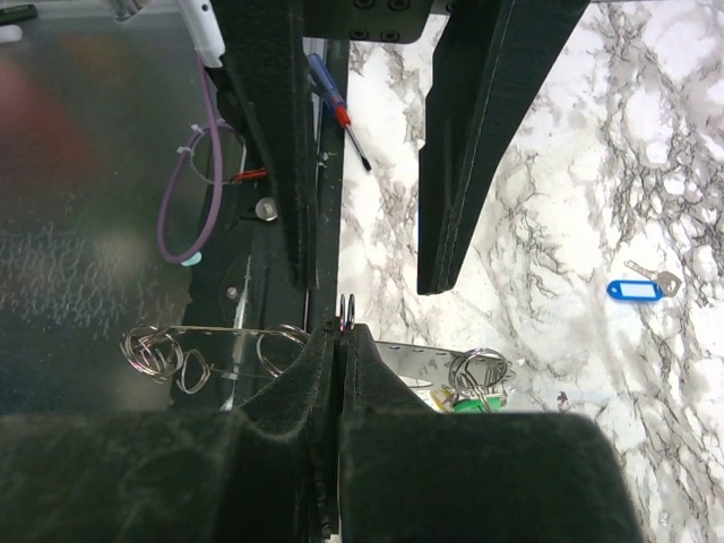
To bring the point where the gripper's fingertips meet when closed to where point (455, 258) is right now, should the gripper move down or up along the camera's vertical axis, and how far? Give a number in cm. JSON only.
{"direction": "up", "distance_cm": 2.4}

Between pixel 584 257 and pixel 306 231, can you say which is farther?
pixel 584 257

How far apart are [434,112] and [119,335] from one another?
0.44 meters

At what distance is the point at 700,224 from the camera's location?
1.482 ft

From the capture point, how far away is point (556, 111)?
52.2 cm

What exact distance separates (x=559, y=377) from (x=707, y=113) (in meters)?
0.37

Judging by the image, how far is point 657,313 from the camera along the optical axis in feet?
1.38

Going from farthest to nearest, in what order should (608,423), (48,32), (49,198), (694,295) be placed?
1. (48,32)
2. (49,198)
3. (694,295)
4. (608,423)

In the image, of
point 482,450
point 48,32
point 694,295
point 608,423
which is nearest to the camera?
point 482,450

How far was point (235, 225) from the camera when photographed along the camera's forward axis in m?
0.49

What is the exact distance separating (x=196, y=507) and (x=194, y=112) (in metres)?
0.61

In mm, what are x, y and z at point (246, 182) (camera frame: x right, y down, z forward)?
(-137, -106, 508)

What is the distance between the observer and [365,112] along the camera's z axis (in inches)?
21.35

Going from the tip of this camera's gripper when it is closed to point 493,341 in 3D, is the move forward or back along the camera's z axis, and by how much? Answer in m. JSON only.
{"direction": "forward", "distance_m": 0.271}

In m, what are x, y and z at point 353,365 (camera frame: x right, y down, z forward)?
(-0.003, 0.021, 0.101)

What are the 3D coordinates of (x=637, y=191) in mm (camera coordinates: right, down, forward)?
(292, -89, 472)

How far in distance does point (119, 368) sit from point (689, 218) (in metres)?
0.60

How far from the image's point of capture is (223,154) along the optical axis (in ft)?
1.74

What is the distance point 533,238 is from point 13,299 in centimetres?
56.2

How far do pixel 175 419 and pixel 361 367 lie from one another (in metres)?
0.07

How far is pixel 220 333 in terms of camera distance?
1.452ft

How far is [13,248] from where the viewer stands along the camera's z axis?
1.650 feet

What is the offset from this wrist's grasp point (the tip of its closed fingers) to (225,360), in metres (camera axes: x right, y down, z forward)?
(-0.130, 0.064, 0.283)

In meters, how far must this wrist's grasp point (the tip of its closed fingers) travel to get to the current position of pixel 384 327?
0.29

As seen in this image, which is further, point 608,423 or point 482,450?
point 608,423

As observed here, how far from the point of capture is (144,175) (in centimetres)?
52.7

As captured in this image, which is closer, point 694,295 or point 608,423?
point 608,423
